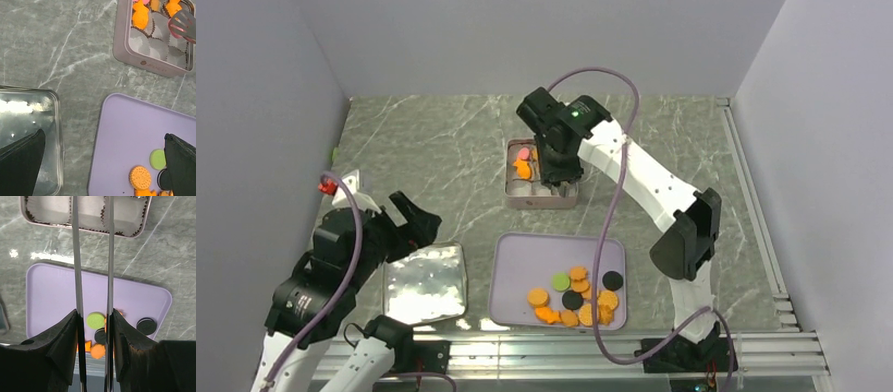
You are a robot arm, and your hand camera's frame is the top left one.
finger-to-cookies at (140, 176) gap:
12.3 inches
the square tin at (121, 37) forward distance from tips along the approach axis:
12.0 inches
left or right from the gripper to the purple tray at (124, 137):
right
the square tin at (121, 37) lateral position vs fingertips:
right by 0.8 inches
jaw tips to the purple tray at (124, 137) forward along the gripper's pointing direction:
6.3 inches
